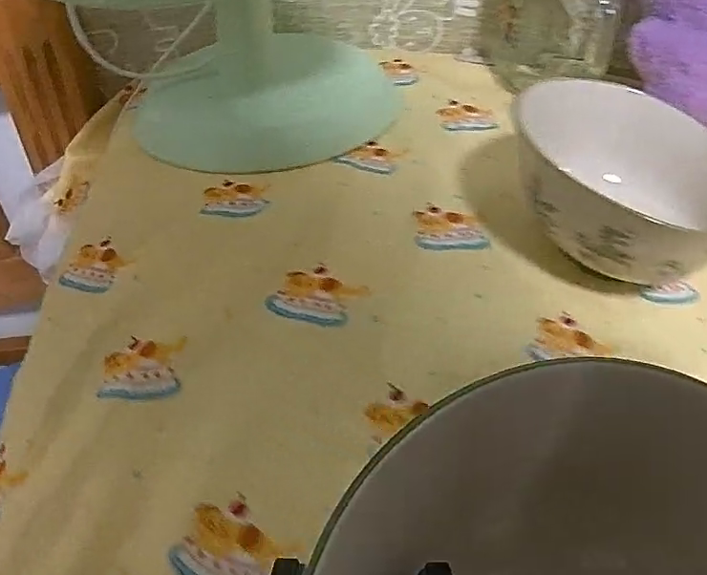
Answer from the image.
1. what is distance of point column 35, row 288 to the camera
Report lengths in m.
Maybe 0.587 m.
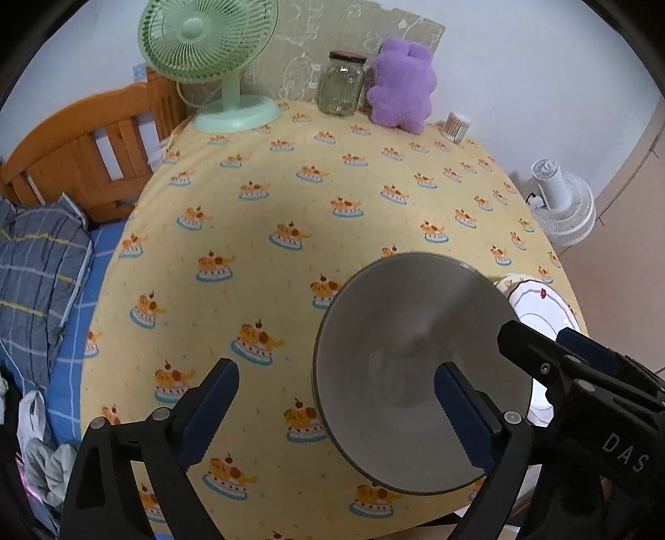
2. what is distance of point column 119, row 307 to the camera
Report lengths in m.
Maybe 0.186 m.
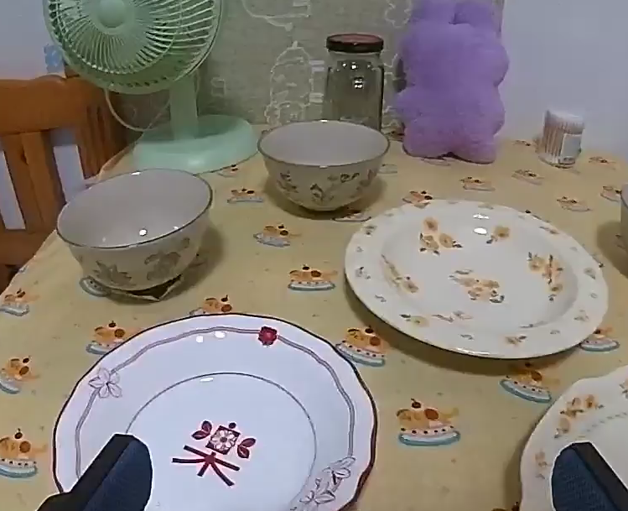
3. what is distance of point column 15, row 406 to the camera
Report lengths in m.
Maybe 0.303 m.
